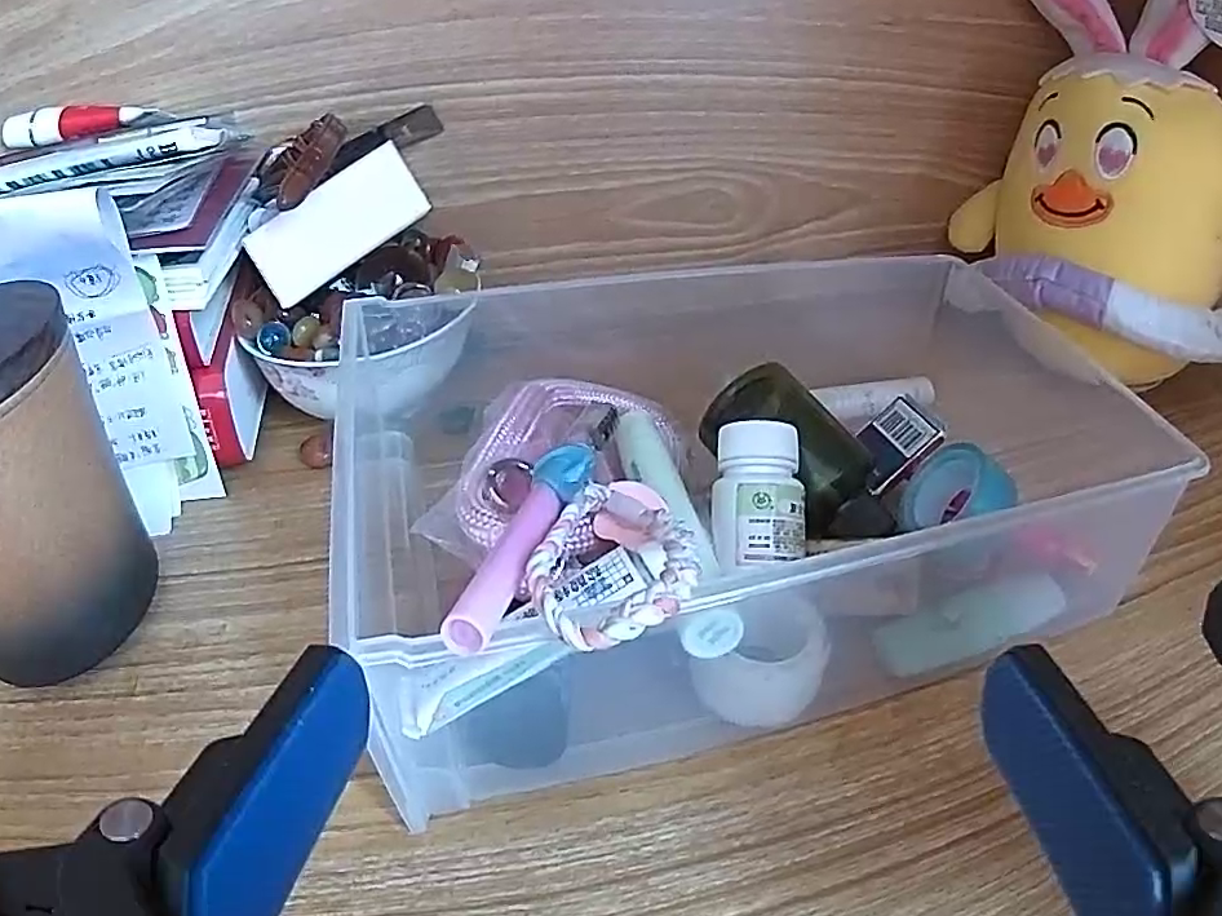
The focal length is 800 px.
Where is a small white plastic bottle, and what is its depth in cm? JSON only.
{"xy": [758, 500], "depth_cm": 23.4}
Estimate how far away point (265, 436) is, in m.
0.32
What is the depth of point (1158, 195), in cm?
31.0
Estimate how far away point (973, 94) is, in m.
0.41
